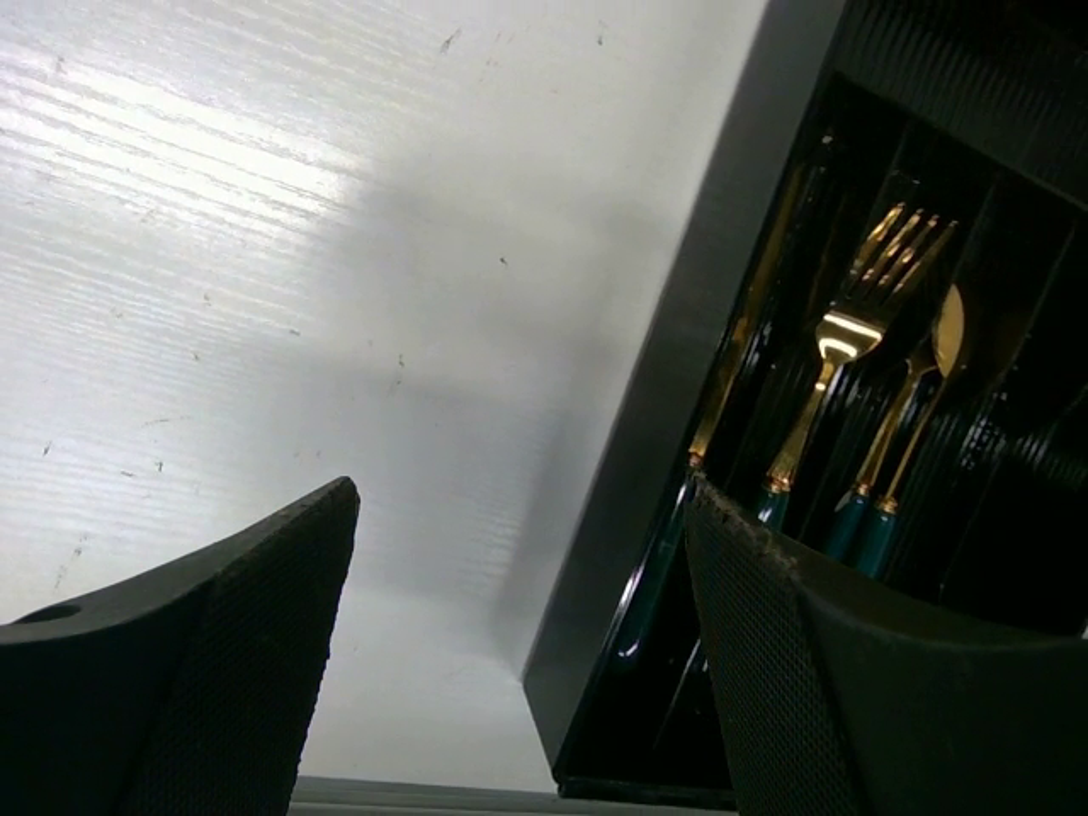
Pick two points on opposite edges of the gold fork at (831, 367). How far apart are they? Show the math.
True span ≈ 10.6 cm
Endpoints: (765, 479), (922, 213)
Span in the image = √((922 - 765)² + (479 - 213)²) = 309 px
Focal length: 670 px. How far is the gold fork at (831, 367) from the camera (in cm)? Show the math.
Depth = focal length × true span / span in the image = 670 × 10.6 / 309 = 23.0 cm
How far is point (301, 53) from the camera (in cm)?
19.7
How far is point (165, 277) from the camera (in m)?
0.202
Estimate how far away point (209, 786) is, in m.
0.085
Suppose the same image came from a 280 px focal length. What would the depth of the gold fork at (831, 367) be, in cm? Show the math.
Depth = focal length × true span / span in the image = 280 × 10.6 / 309 = 9.6 cm
